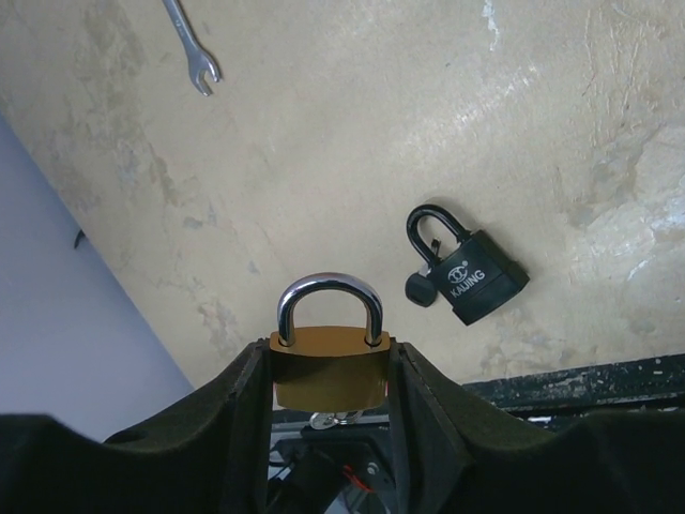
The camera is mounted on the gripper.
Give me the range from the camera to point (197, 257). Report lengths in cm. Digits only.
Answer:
55.5
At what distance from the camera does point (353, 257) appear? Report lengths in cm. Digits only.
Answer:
40.6
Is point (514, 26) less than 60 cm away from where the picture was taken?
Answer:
Yes
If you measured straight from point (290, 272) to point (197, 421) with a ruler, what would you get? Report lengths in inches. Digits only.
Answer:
15.2
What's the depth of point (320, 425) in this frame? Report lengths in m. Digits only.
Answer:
0.566
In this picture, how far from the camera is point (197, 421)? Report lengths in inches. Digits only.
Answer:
3.2
